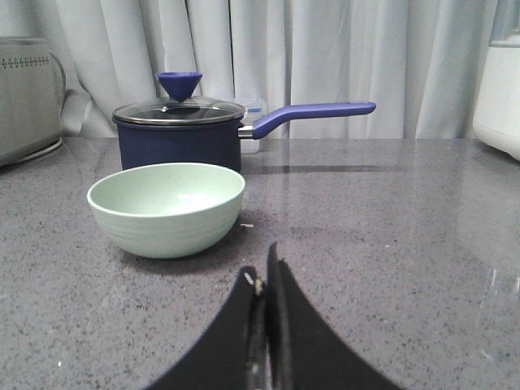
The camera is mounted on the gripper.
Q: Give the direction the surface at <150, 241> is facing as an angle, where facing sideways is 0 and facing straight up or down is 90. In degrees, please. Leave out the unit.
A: 22
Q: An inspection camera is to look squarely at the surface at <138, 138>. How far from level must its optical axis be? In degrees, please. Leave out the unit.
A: 4
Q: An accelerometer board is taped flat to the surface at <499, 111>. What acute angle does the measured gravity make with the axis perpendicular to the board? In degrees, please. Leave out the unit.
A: 84
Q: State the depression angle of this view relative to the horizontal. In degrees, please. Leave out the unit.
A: 20
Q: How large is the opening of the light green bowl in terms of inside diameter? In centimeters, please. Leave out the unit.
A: 13.1
